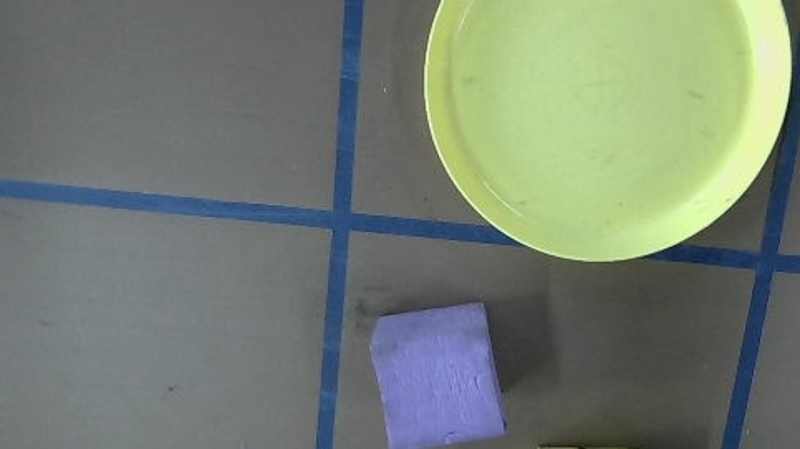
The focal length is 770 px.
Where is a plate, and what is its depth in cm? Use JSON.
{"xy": [608, 65], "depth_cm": 40.5}
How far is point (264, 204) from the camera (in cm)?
42.8
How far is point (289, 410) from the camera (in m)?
0.456
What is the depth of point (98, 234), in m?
0.434
